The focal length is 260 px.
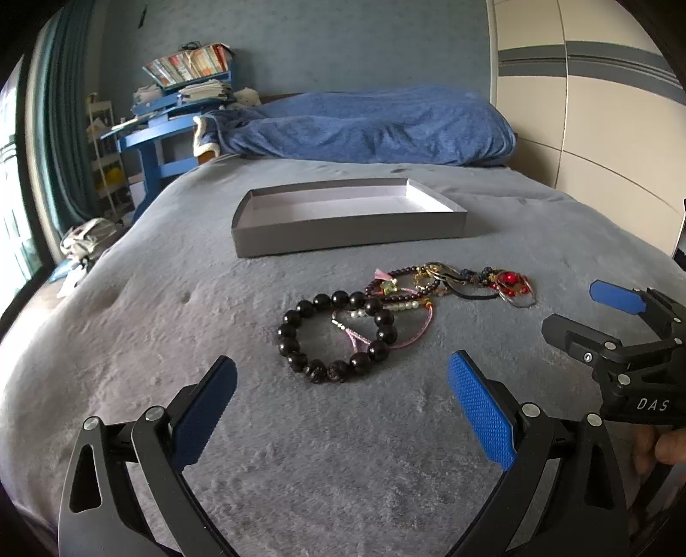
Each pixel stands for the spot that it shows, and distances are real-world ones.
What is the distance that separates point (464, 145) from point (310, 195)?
0.808 meters

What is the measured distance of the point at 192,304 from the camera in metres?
0.215

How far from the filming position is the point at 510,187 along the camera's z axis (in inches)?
25.47

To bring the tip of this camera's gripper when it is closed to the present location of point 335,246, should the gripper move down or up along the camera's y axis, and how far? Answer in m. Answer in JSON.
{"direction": "up", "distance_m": 0.076}

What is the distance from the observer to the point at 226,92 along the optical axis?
1.015 m

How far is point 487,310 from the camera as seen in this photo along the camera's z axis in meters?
0.202

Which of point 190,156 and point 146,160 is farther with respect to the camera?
point 190,156

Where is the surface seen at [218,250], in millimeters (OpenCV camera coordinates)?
(-154, -40, 297)

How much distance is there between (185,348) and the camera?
170 millimetres

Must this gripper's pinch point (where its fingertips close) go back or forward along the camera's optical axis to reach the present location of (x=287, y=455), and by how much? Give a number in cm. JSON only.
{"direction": "back", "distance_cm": 1.9}

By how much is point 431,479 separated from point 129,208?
226.2 centimetres

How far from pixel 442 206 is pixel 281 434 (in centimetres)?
36.1

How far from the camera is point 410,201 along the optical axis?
438 millimetres

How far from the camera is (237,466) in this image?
10.3 centimetres

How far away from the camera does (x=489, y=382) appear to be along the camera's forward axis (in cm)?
8.0

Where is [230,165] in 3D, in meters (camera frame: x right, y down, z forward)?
(-0.378, -0.395, 0.764)

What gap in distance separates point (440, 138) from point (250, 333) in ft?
3.498

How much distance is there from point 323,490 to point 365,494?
0.020m

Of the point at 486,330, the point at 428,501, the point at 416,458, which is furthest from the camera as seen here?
the point at 486,330

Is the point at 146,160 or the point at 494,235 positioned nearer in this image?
the point at 494,235

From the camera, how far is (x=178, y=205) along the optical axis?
0.459m

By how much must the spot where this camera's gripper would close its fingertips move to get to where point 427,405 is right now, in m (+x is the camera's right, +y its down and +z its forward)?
(0.048, 0.036, 0.005)

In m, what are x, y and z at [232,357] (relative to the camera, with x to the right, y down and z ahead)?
(-0.077, 0.051, 0.166)

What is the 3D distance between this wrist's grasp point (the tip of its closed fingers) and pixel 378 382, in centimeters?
3.9

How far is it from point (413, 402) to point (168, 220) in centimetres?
46.4

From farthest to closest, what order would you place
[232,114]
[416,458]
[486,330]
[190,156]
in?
[190,156] > [232,114] > [486,330] > [416,458]

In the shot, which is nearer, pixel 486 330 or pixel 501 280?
pixel 486 330
